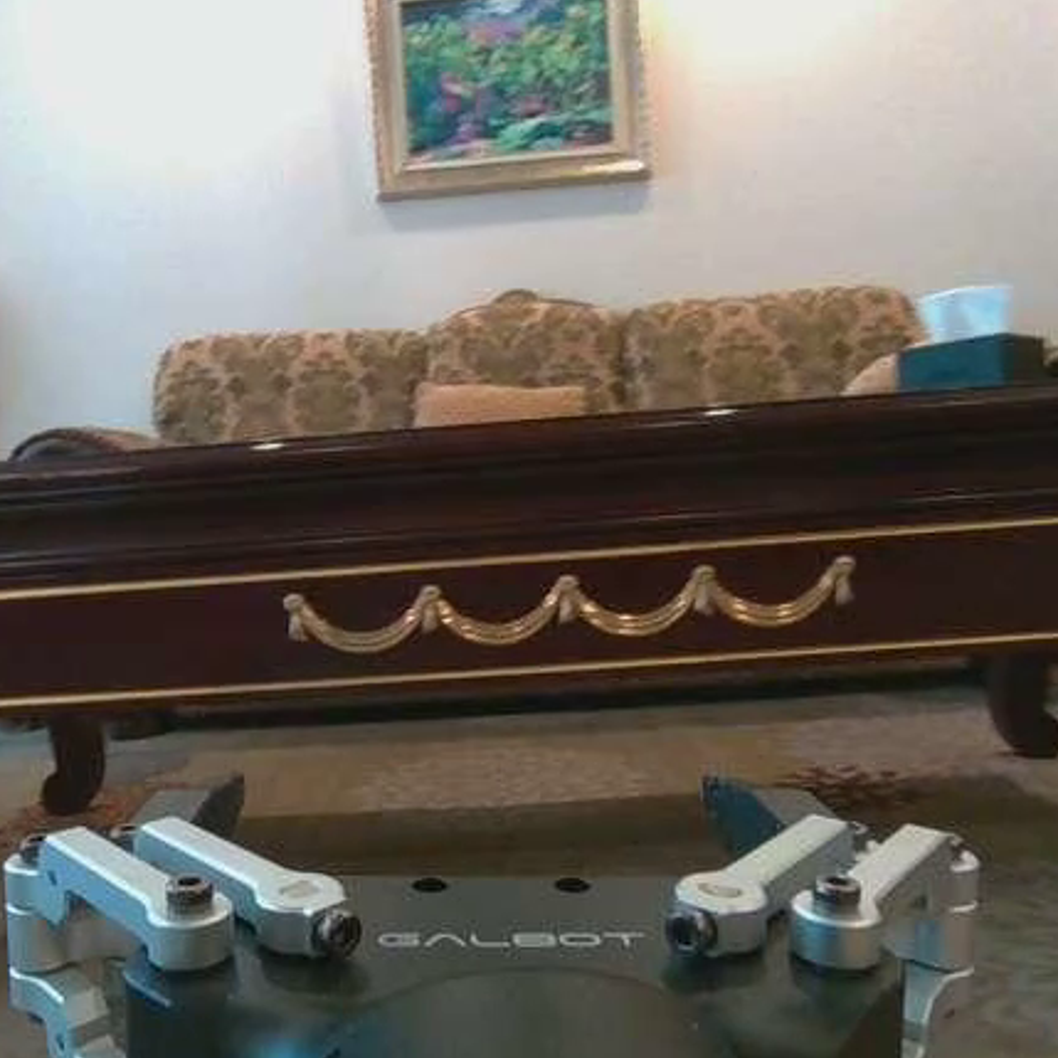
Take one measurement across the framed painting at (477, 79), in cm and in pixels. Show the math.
True size ≈ 78.3 cm
Edge pixels: (374, 86), (642, 70)
Size in pixels = sqrt((642 - 374)^2 + (86 - 70)^2) = 268 px
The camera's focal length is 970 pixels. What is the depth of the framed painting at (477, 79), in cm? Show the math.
Distance from the camera = focal length * true size / size in pixels = 970 * 78.3 / 268 = 283.4 cm
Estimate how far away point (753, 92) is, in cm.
277.9
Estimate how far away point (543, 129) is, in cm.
281.9
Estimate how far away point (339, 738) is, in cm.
192.9
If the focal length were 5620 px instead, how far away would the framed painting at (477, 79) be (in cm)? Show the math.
Distance from the camera = focal length * true size / size in pixels = 5620 * 78.3 / 268 = 1642.0 cm
